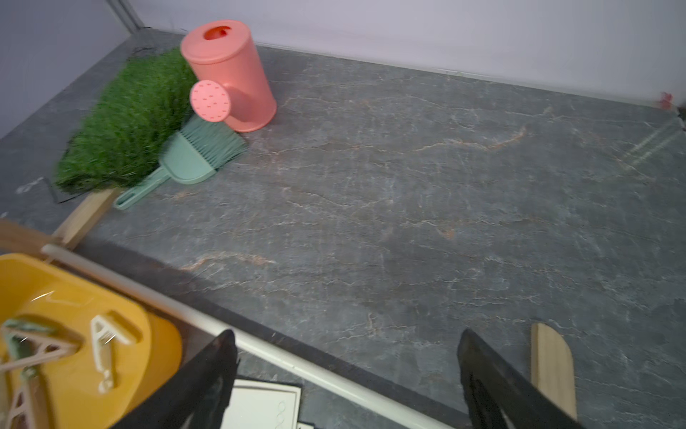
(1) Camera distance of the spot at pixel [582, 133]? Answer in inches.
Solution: about 14.3 inches
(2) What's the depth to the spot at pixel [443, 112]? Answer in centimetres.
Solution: about 39.9 centimetres
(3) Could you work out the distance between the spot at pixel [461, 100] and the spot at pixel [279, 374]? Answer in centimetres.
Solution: about 45.5 centimetres
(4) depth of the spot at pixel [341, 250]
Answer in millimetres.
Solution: about 300 millimetres
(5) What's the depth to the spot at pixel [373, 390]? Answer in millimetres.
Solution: about 233 millimetres
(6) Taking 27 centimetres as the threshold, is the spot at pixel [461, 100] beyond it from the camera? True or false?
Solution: true
